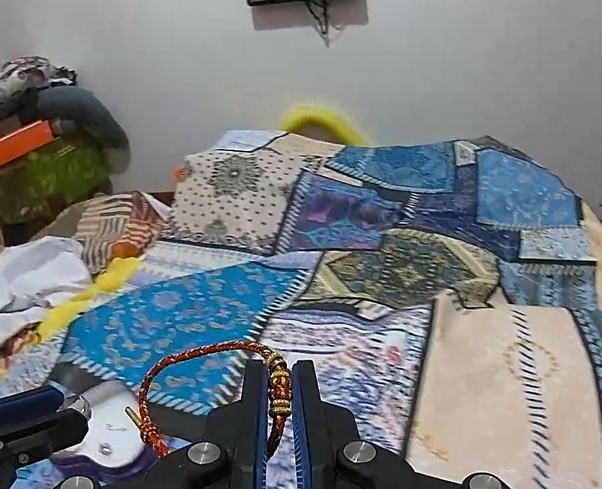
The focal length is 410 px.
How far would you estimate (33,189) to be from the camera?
138.8 cm

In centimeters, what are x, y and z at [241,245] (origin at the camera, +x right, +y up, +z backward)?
(-9.5, -0.1, -65.4)

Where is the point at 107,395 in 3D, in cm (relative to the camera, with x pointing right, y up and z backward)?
(-17.1, -13.3, -31.5)

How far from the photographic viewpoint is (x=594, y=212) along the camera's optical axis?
1.387 m

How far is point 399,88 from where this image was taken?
4.501 ft

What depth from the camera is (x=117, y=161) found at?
5.889ft

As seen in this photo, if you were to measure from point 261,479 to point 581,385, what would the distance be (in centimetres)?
32.6

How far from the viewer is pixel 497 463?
8.79 inches

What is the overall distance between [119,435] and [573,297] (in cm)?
57.3

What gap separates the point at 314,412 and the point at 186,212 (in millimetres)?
666

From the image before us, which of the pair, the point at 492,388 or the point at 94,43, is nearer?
the point at 492,388

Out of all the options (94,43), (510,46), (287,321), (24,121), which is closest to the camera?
(287,321)

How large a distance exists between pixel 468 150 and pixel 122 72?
1.467 m

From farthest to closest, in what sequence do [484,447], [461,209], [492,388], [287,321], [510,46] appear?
[510,46], [461,209], [287,321], [492,388], [484,447]

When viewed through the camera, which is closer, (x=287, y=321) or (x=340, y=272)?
(x=287, y=321)

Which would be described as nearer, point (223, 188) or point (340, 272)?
point (340, 272)

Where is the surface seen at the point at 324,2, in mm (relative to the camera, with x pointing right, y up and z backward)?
(98, 859, -1260)

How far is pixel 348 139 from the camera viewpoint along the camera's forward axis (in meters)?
1.493

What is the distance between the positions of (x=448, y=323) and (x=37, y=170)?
159.3 cm

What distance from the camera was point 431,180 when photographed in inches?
30.22

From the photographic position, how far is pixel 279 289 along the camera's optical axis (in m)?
0.498

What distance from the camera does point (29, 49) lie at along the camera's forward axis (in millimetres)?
1547

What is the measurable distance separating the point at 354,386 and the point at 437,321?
0.107 meters
